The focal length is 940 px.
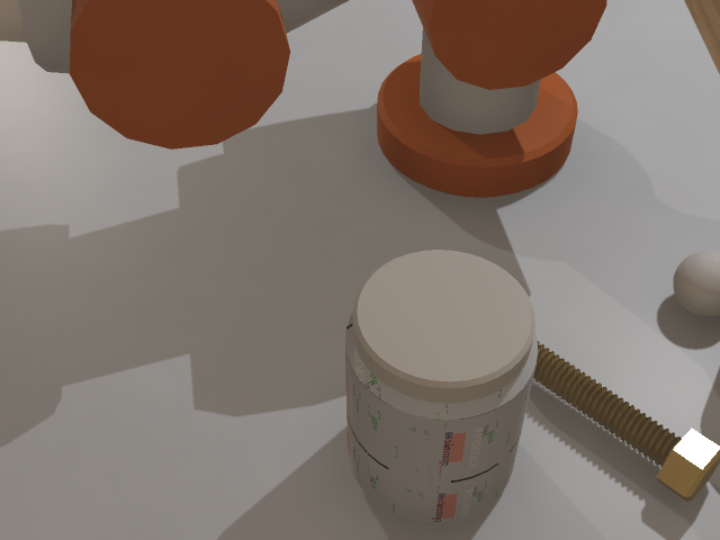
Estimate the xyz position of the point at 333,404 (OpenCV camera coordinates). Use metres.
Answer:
(-0.015, 0.077, 0.537)

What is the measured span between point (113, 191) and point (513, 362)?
361 millimetres

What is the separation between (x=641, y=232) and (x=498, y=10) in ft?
0.60

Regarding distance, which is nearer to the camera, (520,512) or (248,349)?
(520,512)

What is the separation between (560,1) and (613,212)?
156mm

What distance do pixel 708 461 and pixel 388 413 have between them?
0.17m

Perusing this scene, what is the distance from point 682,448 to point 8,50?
0.61 metres

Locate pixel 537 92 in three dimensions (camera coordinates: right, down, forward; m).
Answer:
(0.123, -0.123, 0.657)

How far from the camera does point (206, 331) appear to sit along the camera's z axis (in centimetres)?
57.4

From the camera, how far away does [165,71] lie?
468 mm

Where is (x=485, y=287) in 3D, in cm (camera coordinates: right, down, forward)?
(5.8, 0.8, 43.8)

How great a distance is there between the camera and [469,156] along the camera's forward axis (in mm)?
632

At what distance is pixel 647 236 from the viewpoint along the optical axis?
0.63 meters

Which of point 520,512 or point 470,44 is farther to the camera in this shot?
point 470,44

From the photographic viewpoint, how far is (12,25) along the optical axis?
1.615 ft

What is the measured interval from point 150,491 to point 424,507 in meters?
0.15

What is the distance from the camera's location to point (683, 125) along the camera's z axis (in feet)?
2.33

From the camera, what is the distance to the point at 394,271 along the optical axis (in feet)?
1.46

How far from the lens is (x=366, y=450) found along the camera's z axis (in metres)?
0.46

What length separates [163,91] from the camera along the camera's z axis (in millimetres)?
476
